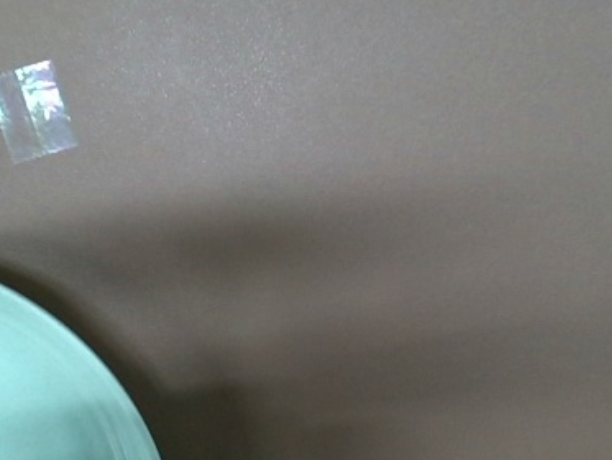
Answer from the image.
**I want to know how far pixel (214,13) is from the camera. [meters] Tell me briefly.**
The depth is 0.213 metres.

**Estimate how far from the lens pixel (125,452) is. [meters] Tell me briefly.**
About 0.217 metres.

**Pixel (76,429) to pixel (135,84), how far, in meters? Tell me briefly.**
They're about 0.123 metres apart.

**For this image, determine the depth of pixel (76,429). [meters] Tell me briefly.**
The depth is 0.218 metres.

